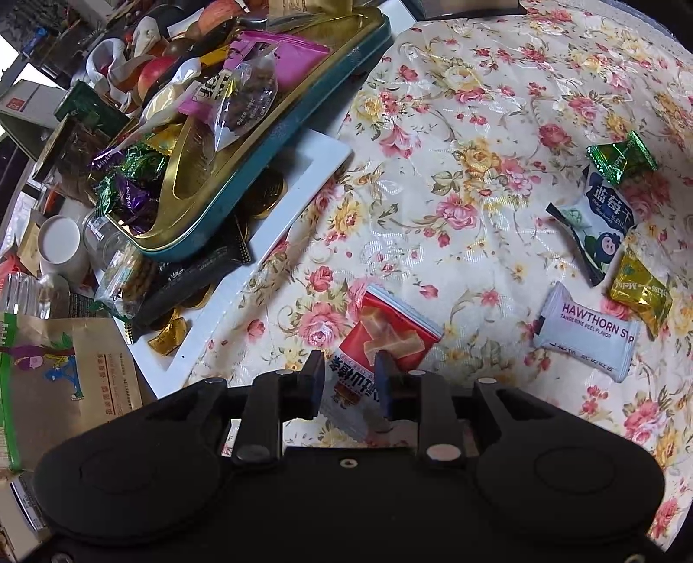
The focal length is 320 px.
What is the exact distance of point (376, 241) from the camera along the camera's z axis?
0.638 ft

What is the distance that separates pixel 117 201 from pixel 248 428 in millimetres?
212

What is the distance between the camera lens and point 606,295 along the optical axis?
0.469ft

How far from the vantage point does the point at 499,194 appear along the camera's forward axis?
18.0 centimetres

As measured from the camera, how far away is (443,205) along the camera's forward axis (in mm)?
190

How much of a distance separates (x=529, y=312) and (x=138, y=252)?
0.865ft

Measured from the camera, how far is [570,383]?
0.458 feet

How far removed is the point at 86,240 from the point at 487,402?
344mm

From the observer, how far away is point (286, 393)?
9.9 centimetres

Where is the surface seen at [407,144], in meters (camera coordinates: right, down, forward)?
(0.040, -0.095, 0.206)

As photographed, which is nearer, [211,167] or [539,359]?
[539,359]

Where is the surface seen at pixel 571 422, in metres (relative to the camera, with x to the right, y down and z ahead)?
(0.055, 0.035, 0.060)

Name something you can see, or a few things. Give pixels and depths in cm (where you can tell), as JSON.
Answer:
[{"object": "floral cloth", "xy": [476, 129], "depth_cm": 19.4}, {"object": "blueberry packet", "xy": [602, 216], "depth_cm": 13.6}, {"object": "gold candy", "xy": [640, 295]}, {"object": "white board", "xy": [312, 173], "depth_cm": 20.8}, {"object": "white hawthorn packet", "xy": [584, 333], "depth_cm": 13.3}, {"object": "green candy", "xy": [619, 156]}]

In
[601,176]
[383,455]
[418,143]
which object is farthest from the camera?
[418,143]

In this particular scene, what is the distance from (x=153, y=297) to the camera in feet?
0.68

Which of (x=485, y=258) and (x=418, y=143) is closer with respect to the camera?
(x=485, y=258)

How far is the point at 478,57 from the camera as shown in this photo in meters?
0.21

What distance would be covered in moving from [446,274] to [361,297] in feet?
0.17
